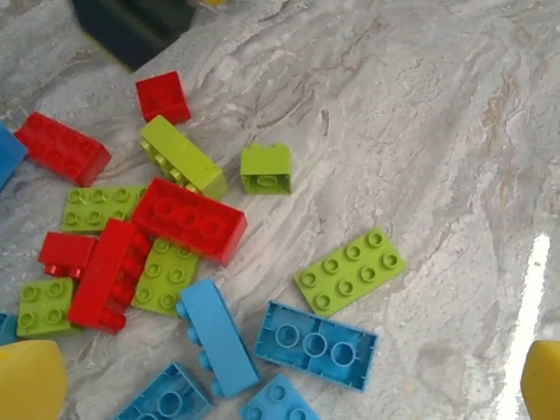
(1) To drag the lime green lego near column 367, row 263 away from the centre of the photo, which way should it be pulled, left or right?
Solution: right
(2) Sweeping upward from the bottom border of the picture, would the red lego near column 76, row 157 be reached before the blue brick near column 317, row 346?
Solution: no
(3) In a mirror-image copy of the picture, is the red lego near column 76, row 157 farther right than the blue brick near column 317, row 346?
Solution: yes
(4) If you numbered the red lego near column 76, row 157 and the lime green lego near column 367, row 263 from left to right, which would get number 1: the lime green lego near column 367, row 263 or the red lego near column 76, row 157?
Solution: the red lego
